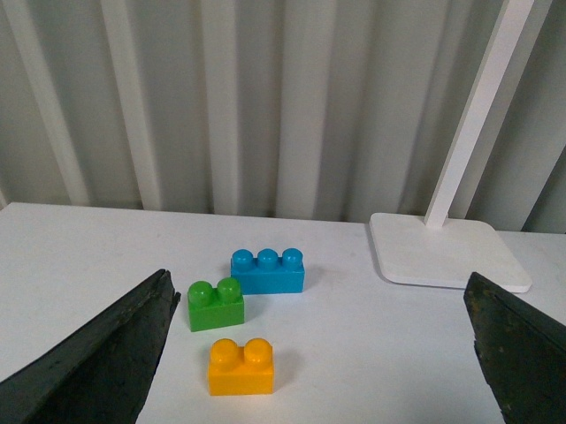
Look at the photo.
[request] How much further along its pointing direction must the tool tip go to reach the level of the green brick @ (215, 304)? Tell me briefly.
[reply] That'd be 22.4 centimeters.
[request] Where's the green brick @ (215, 304) relative to the claw, left or right? Tell me briefly.
[reply] From what I can see, left.
[request] Using the camera on my hand, how far up or down is the green brick @ (215, 304) from where I point? Tell me briefly.
[reply] Shift 22.4 centimeters down to line up.
[request] right of the claw: the blue three-stud brick @ (267, 269)? Answer yes or no.
[reply] No
[request] What depth would a depth sensor at the camera report for the blue three-stud brick @ (267, 269)? Tell me briefly.
[reply] 46.3 centimeters.
